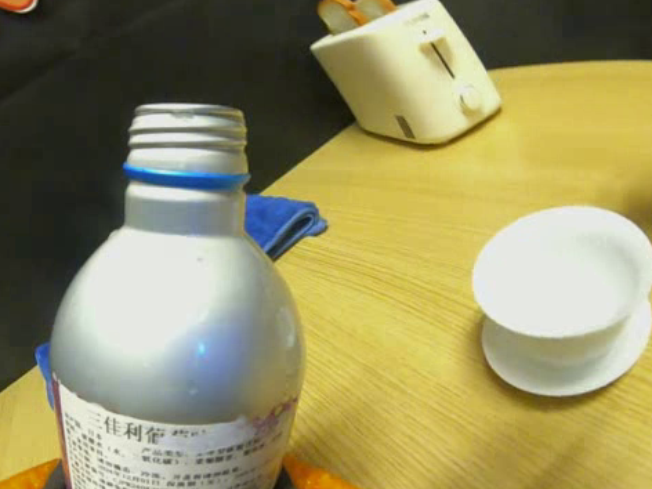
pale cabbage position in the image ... not in this picture
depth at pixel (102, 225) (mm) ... 487
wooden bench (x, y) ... (456, 437)
